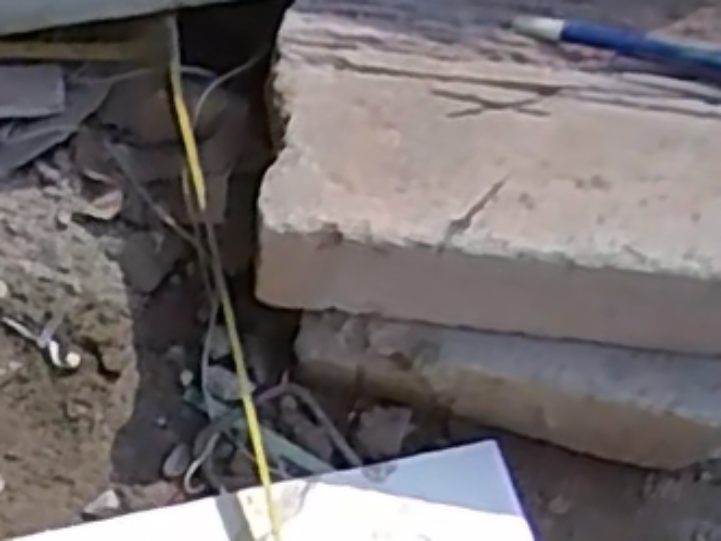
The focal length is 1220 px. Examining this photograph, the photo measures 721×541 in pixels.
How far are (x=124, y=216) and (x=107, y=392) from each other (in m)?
0.099

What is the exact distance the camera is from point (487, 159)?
1.775 feet

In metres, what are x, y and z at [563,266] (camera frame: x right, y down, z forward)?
(0.087, -0.002, 0.523)

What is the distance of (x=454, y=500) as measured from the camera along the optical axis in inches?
23.47

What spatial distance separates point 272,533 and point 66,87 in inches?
11.40

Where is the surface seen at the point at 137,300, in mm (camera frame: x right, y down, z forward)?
(-121, 17, 660)

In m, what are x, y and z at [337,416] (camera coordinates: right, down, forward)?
(-0.012, 0.076, 0.632)

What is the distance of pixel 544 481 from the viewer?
622mm

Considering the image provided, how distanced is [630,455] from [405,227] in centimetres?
18.2

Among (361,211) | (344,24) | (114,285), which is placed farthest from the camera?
(114,285)

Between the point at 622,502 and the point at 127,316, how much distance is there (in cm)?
27.5

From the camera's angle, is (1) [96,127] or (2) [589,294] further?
(1) [96,127]

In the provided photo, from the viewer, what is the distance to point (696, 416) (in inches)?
22.38

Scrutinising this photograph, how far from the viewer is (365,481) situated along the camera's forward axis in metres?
0.597

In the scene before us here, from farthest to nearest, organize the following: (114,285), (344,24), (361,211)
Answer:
(114,285), (344,24), (361,211)

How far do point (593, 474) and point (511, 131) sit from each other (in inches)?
7.47

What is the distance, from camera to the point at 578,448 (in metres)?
0.621

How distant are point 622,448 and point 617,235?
0.136 m

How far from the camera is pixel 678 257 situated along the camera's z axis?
0.518 m

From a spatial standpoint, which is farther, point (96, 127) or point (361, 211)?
point (96, 127)

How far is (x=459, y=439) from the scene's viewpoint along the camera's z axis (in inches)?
24.27

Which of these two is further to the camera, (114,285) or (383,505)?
(114,285)

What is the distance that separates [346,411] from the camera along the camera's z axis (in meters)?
0.633
